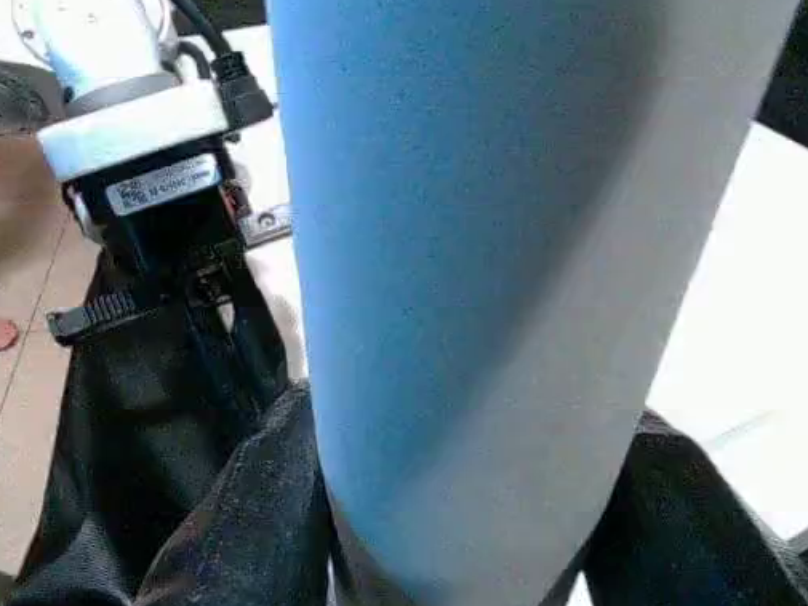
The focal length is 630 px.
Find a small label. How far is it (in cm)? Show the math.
Location: (146, 184)
Opposite edges: (110, 203), (216, 167)
Span in pixels = sqrt((216 - 110)^2 + (203 - 167)^2) = 112 px
Physical span: about 3.8 cm
Depth = focal length * physical span / span in pixels = 630 * 3.8 / 112 = 21.4 cm
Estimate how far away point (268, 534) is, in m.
0.07
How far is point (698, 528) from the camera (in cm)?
7.0
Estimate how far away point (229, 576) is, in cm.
6.1
